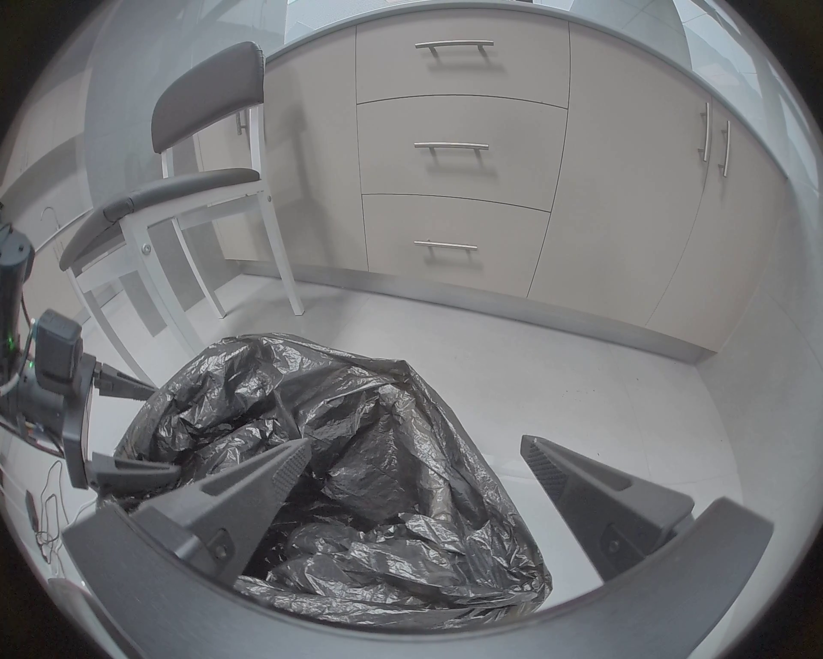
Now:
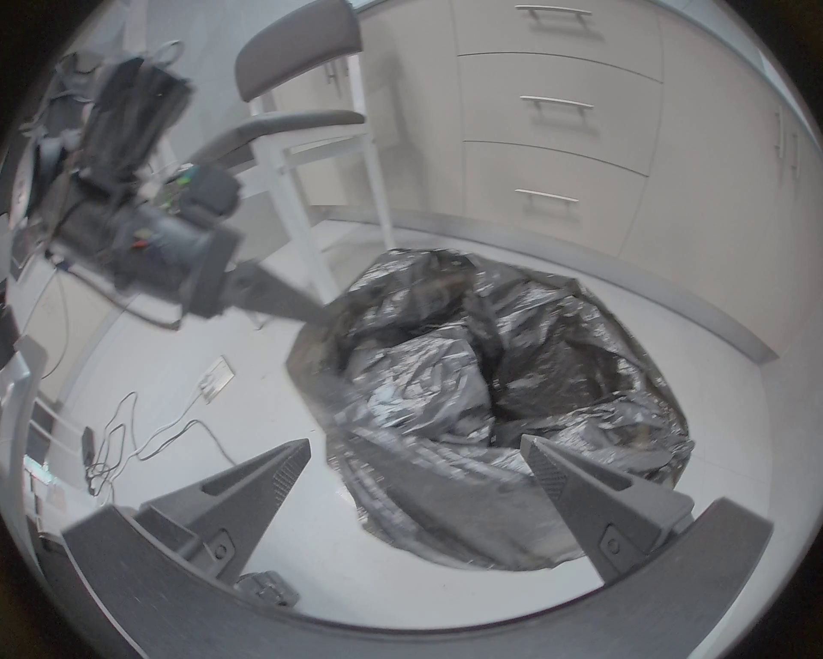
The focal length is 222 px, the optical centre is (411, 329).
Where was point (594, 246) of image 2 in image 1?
[500, 290]
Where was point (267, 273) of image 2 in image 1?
moved
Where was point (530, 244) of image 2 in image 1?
[438, 293]
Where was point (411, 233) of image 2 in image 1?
[321, 289]
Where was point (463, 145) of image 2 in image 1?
[360, 199]
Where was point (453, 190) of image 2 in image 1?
[355, 245]
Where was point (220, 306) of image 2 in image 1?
moved
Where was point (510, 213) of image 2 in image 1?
[412, 265]
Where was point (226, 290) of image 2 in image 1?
moved
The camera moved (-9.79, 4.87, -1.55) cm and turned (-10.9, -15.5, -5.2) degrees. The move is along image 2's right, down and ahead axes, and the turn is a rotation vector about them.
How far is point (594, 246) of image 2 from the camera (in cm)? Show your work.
In image 1: (500, 290)
Lens distortion: too large to triangulate
Estimated depth ≈ 45.8 cm
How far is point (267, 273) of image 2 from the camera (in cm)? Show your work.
In image 1: it moved, so can't triangulate
Estimated depth ≈ 10.4 cm
